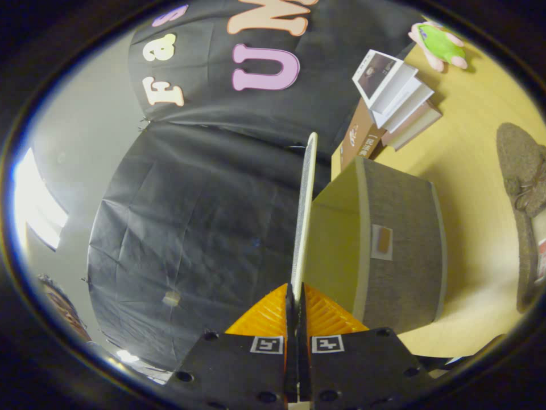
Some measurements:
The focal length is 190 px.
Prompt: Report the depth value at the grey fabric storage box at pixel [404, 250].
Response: 16.6 centimetres

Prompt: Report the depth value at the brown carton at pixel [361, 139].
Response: 42.9 centimetres

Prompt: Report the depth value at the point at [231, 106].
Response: 91.0 centimetres

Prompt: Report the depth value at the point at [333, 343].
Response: 5.5 centimetres

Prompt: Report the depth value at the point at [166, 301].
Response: 67.7 centimetres

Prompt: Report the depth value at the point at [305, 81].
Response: 66.2 centimetres

